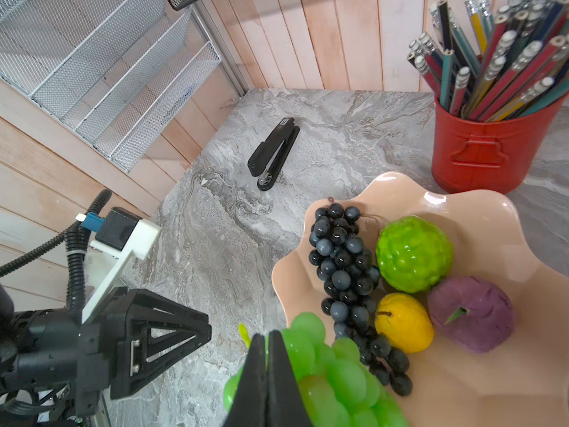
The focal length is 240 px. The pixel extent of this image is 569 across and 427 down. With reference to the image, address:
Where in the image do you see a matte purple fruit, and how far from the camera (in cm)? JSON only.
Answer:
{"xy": [471, 319], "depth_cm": 20.5}

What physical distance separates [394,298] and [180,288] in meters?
0.36

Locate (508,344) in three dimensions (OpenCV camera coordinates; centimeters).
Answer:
(18.4, 10.2, 21.8)

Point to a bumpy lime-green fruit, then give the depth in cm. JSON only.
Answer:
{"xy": [414, 254], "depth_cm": 23.1}

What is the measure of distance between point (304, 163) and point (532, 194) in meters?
0.30

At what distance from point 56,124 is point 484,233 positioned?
0.72 m

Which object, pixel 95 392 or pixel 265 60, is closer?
pixel 95 392

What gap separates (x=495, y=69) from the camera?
0.19m

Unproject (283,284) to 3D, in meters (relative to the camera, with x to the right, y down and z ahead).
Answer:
(-0.004, 0.080, 0.288)

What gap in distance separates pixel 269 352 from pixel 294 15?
563mm

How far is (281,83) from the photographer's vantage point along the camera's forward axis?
634 millimetres

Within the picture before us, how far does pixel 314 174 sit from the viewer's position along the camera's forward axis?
0.43m

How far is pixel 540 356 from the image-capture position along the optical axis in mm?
200

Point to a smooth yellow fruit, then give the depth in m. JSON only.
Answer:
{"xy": [404, 323], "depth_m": 0.228}

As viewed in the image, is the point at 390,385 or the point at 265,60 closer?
the point at 390,385

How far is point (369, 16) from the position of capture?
1.311 ft

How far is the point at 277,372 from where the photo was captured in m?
0.07

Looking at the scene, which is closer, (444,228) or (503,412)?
(503,412)

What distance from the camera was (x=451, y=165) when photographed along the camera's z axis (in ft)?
0.93

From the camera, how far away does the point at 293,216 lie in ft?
1.34
